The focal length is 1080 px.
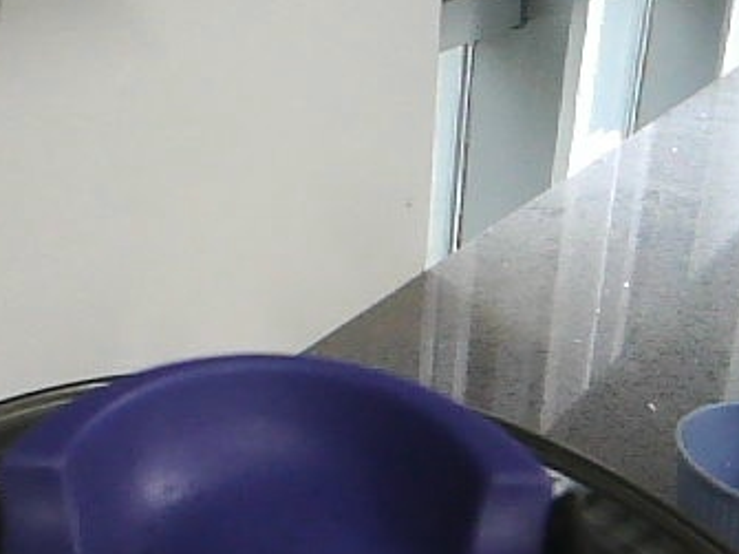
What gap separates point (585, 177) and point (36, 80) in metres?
0.662

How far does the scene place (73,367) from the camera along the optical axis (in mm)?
517

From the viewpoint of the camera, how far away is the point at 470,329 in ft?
2.423

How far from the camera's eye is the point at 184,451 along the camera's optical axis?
125mm

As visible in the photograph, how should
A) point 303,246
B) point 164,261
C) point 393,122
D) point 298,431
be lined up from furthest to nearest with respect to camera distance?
point 393,122 > point 303,246 > point 164,261 > point 298,431

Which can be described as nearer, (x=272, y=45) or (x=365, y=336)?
(x=272, y=45)

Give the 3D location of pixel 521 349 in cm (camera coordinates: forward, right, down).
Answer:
(72.1, 9.8, 4.7)

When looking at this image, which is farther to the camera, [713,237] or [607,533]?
[713,237]

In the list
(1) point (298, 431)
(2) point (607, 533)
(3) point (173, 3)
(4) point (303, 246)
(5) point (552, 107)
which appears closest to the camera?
(2) point (607, 533)

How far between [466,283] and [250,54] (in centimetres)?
29.7

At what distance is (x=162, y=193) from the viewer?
0.538 metres

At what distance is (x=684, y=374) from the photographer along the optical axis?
705mm

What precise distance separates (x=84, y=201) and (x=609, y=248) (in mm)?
497

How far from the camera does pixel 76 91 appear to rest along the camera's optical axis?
1.537 ft

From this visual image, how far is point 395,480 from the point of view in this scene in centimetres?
12.5

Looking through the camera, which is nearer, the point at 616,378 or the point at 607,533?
the point at 607,533

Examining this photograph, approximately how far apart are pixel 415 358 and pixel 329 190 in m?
0.121

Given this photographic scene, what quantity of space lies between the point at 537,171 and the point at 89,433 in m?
1.550

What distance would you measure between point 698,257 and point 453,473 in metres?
0.781

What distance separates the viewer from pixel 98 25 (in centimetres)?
46.8

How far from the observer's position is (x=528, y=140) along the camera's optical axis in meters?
1.624

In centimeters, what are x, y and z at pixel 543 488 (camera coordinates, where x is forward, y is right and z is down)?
(12.1, 1.9, 2.3)

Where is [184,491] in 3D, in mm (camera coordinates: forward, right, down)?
(122, -21, 24)
